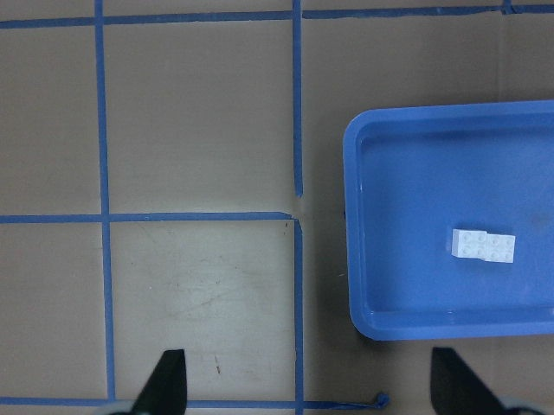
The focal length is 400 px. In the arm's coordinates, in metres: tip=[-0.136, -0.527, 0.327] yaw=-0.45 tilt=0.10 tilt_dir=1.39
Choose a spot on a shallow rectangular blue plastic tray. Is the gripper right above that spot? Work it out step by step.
Shallow rectangular blue plastic tray: at (431, 170)
Where the gripper would land: (299, 252)
Offset right in the picture ≈ 0.160 m
Offset up in the picture ≈ 0.096 m
Picture right, in the arm's axes = (cos(yaw), sin(yaw)) = (cos(-0.45), sin(-0.45)) = (0.900, -0.435)
Picture up, in the arm's axes = (-sin(yaw), cos(yaw)) = (0.435, 0.900)
Move = offset right × picture right + offset up × picture up = 0.160 × (0.900, -0.435) + 0.096 × (0.435, 0.900) = (0.186, 0.017) m
New position = tip + move = (-0.136, -0.527) + (0.186, 0.017) = (0.050, -0.510) m
Length of the move = √(0.186² + 0.017²) = 0.187 m
Lined up (within 0.02 m)? 0.187 ≥ 0.02, so no
